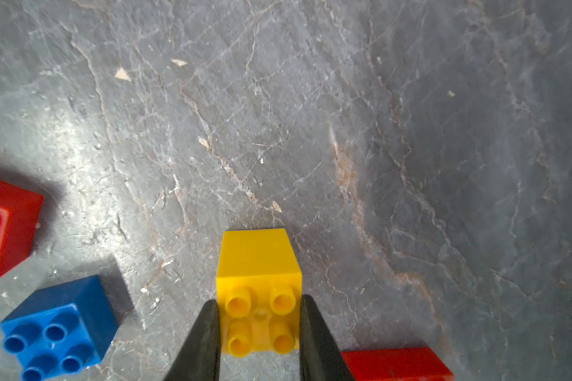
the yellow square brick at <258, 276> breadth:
3.2 cm
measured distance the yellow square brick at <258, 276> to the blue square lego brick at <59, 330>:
9.1 cm
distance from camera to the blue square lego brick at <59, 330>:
10.4 cm
